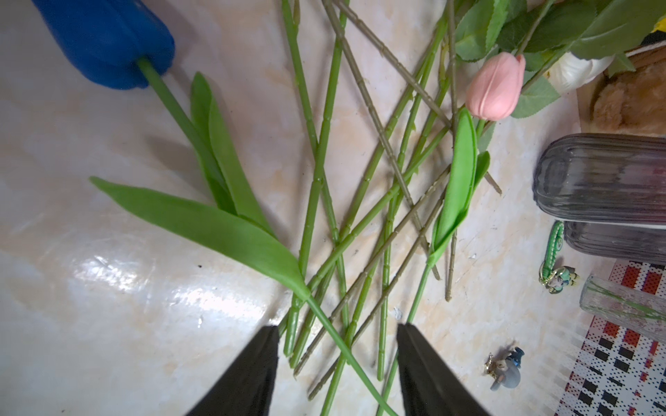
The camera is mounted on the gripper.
### How far away from the viewer does the stem near column 345, row 351 sit? Answer in cm.
16.4cm

### open gripper how much for the pink tulip near column 493, row 91? Answer in cm.
3.5cm

### Find the real distance, not the image one, between the stem near column 345, row 351 and the pink tulip near column 493, row 91. Answer in cm.
19.8cm

